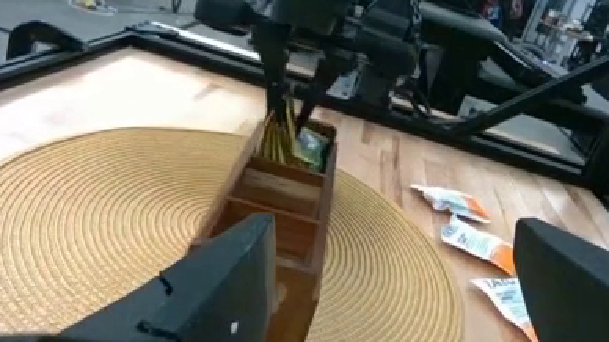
Does the gap between the lens and point <463, 47> exceed 50cm? (yes/no) Yes.
Camera distance of point <372, 239>? 46.7cm.
Quick one: point <297, 336> or point <317, 88>, which is farther out from the camera? Point <317, 88>.
90cm — is point <327, 2> closer than that to the camera? (yes/no) Yes.
